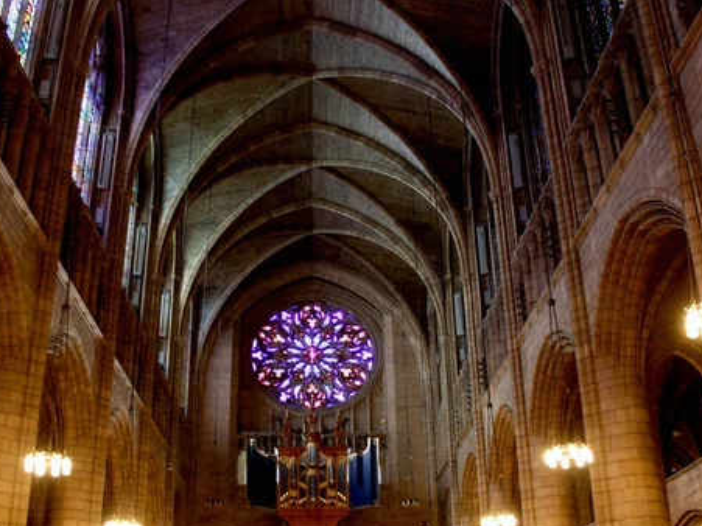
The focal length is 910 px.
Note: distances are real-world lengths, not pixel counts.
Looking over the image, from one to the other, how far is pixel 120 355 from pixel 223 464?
13.8m

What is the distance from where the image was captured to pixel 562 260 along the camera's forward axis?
1820 centimetres

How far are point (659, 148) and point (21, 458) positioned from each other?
1109cm

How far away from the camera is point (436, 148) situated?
98.3 feet

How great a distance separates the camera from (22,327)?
1516cm

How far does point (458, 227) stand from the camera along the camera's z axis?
2928 centimetres

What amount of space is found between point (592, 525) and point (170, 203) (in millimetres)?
15570

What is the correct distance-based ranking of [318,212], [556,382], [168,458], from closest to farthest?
1. [556,382]
2. [168,458]
3. [318,212]

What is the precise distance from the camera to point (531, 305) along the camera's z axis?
70.7 feet

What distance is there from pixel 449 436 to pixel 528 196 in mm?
12057

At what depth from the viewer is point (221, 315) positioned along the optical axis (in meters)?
39.2

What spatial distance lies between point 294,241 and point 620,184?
24.5 meters

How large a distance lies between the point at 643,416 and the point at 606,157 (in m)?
4.64

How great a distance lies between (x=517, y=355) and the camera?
2241cm

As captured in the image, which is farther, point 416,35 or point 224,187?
point 224,187

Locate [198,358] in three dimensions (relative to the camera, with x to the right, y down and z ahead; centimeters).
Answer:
(-631, 396, 3722)

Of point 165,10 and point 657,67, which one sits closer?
point 657,67

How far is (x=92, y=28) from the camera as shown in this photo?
63.1 ft

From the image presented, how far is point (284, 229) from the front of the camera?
37.7 m

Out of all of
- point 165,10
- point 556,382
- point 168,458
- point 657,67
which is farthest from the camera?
point 168,458

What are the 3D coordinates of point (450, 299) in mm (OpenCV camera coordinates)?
(3620, 1335, 33236)

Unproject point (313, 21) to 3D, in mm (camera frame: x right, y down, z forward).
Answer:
(-1095, -7065, 26528)
